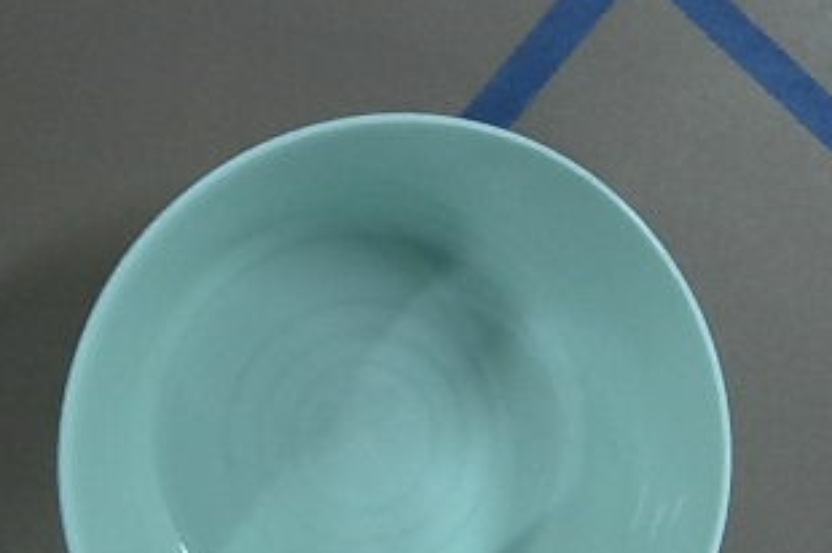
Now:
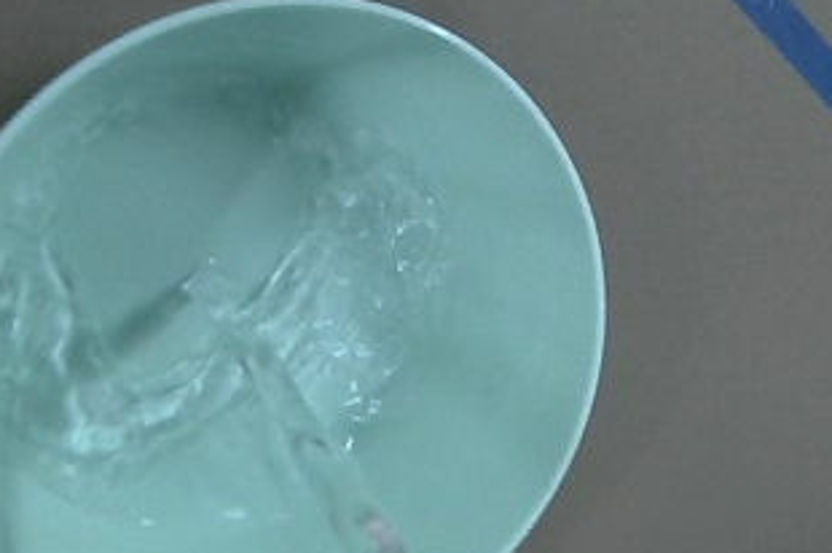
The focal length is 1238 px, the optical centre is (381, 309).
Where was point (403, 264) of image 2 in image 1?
[538, 408]
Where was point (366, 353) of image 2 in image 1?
[500, 494]
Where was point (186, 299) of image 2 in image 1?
[328, 423]
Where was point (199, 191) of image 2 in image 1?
[346, 323]
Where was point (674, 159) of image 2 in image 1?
[820, 337]
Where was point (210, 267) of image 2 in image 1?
[352, 394]
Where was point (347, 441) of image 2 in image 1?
out of view
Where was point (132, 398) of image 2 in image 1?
[272, 514]
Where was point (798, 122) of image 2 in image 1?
out of view
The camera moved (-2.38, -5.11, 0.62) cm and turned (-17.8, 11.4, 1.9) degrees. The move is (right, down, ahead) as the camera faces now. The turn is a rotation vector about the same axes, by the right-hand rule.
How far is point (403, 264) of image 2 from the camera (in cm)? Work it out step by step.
In image 1: (538, 408)
Lens distortion: small
Without the rotation = (538, 408) rotated by (17.8, -11.4, -1.9) degrees = (286, 16)
Shift in y = 16 − 264 = -248 px
Pixels from centre = 16 − 309 = -293 px
Depth = (focal length × move down − pixels from centre × move ahead) ÷ shift = (1238 × (-5.11) − (-293) × 0.62) ÷ (-248) = (-6326.18 − (-181.66)) ÷ (-248) = -6144.52 ÷ (-248) = 24.8 cm
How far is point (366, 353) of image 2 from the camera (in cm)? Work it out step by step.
In image 1: (500, 494)
Lens distortion: small
Without the rotation = (500, 494) rotated by (17.8, -11.4, -1.9) degrees = (250, 105)
Shift in y = 105 − 353 = -248 px
Pixels from centre = 105 − 309 = -204 px
Depth = (focal length × move down − pixels from centre × move ahead) ÷ shift = (1238 × (-5.11) − (-204) × 0.62) ÷ (-248) = (-6326.18 − (-126.48)) ÷ (-248) = -6199.7 ÷ (-248) = 25.0 cm
